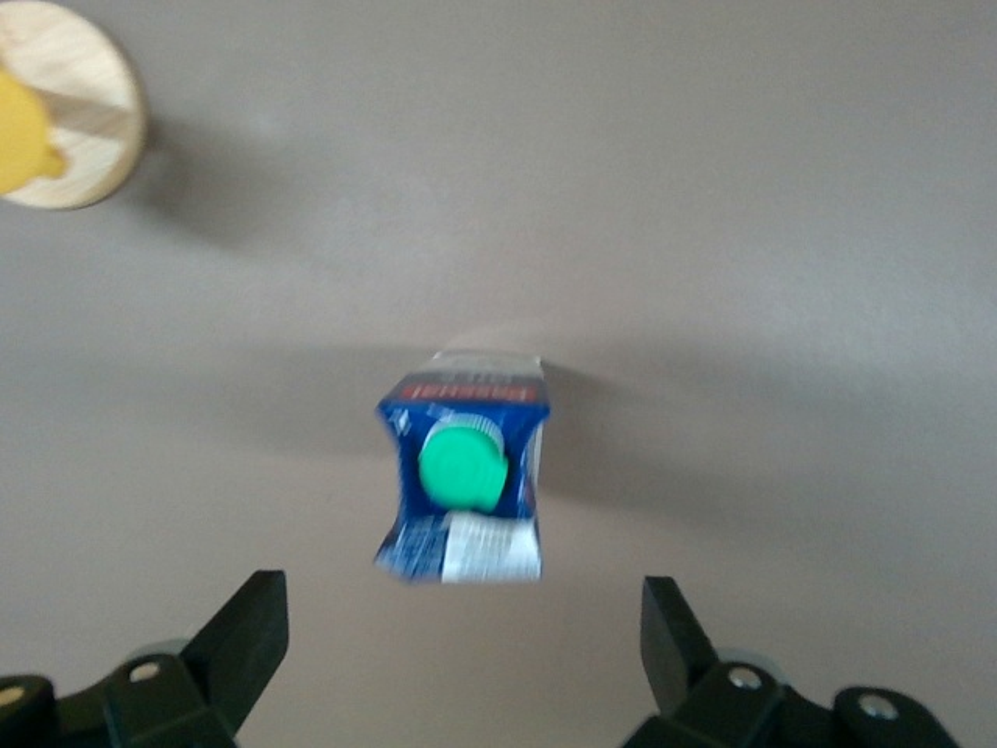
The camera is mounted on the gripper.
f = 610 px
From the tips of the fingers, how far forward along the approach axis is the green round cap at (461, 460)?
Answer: 7.2cm.
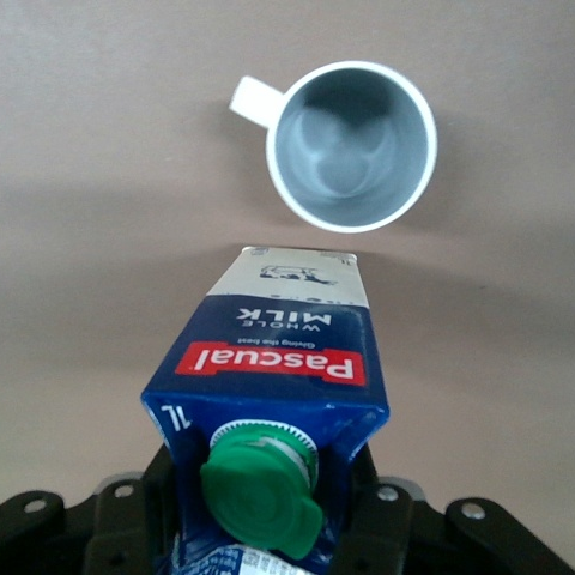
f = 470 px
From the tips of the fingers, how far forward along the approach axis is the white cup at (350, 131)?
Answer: 16.3cm.
